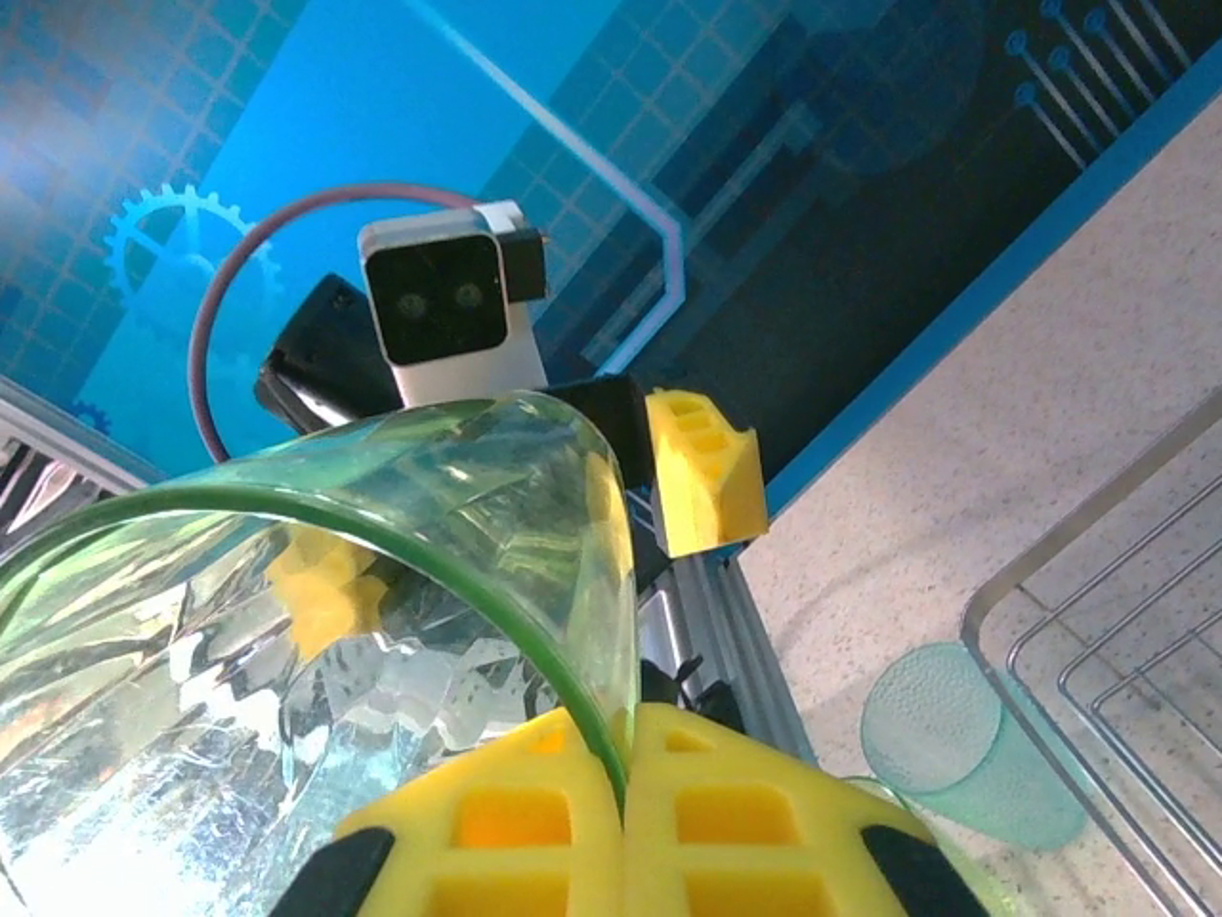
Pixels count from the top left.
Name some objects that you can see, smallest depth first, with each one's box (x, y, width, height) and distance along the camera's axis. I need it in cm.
teal glass cup: [861, 642, 225, 208], 34.8 cm
metal wire dish rack: [962, 388, 260, 527], 40.7 cm

